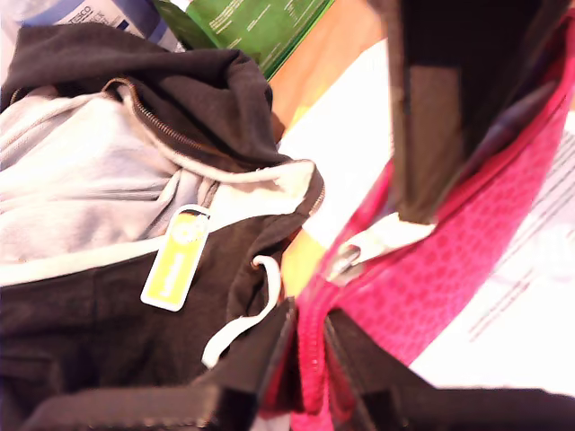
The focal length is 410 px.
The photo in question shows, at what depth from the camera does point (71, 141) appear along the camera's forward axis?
366 mm

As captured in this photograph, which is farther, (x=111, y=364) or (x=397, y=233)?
(x=111, y=364)

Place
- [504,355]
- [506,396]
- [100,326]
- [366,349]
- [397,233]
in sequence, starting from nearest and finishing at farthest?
[506,396] → [366,349] → [397,233] → [504,355] → [100,326]

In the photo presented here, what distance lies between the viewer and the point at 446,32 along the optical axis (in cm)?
10.1

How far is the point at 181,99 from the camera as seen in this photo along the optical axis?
395mm

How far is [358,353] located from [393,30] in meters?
0.080

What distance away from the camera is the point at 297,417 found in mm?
108

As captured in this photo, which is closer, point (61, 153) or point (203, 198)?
point (61, 153)

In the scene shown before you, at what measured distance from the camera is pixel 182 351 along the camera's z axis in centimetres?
36.2

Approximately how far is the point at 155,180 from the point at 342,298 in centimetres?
31.6

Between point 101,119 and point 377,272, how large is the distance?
33.8cm

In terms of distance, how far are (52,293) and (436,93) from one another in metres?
0.326

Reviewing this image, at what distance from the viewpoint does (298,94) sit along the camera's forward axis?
46.1cm

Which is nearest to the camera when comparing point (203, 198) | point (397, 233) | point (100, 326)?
point (397, 233)

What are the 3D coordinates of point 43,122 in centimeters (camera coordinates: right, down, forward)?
(-23.8, -9.3, 38.8)

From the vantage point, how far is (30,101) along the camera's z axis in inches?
16.13

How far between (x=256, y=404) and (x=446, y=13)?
9.8cm

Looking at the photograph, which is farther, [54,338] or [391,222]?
[54,338]

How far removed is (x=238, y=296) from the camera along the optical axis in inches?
13.27

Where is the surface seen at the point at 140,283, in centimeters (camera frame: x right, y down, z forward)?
(-13.7, 5.6, 36.5)

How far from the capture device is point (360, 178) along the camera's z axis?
0.371 meters

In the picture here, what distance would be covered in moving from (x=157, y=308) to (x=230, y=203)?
0.397 ft

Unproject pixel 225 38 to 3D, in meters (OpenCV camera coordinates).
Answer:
(-0.072, -0.191, 0.428)
